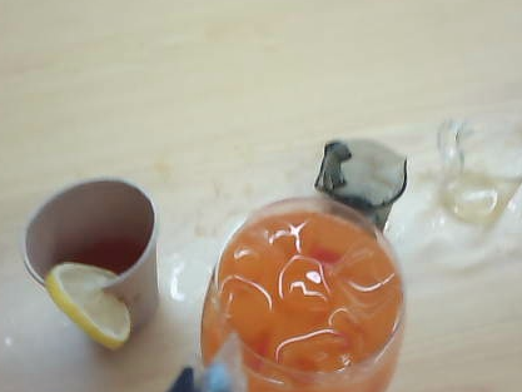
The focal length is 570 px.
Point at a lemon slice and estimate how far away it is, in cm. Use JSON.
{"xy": [75, 284], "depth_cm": 29.4}
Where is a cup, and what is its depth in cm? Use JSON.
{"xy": [98, 222], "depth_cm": 36.8}
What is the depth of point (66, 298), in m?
0.282
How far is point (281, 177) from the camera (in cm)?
46.1
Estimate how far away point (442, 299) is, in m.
0.398
